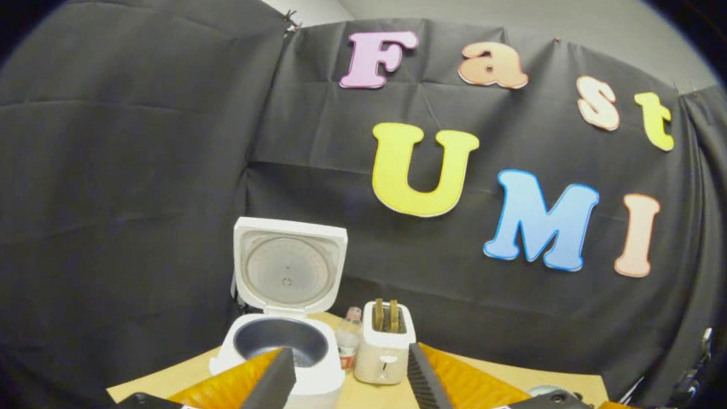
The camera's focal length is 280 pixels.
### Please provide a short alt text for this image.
Wide-angle gripper view of kitchen appliances on a table before a black backdrop reading "Fast UMI".

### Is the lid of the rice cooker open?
Yes, the lid of the rice cooker is open.

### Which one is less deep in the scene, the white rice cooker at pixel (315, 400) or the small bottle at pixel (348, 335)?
Should be the white rice cooker.

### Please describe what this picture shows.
A gripper with orange fingers faces a light wooden table holding an open white rice cooker, a bottle and a white toaster with bread-like slices, in front of a black cloth backdrop decorated with colourful letters.

